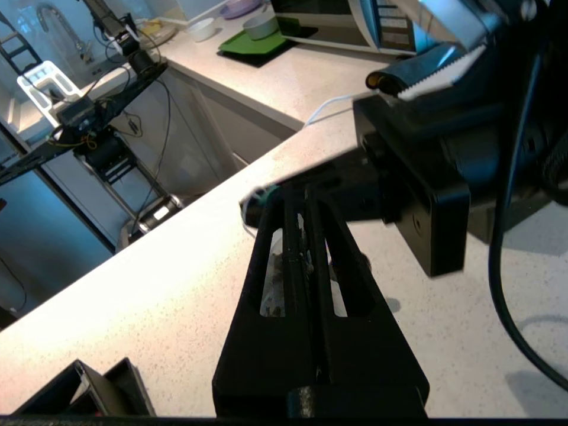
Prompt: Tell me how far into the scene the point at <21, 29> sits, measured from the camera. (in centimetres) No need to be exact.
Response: Depth: 168 centimetres.

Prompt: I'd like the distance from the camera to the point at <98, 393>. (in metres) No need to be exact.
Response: The depth is 0.39 metres.

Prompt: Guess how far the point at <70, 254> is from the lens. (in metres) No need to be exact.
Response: I'd estimate 1.71 metres.

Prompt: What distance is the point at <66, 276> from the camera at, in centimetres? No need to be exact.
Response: Maybe 174 centimetres.

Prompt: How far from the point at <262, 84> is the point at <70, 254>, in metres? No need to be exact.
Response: Looks like 1.27 metres.

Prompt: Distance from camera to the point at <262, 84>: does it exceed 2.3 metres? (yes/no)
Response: No

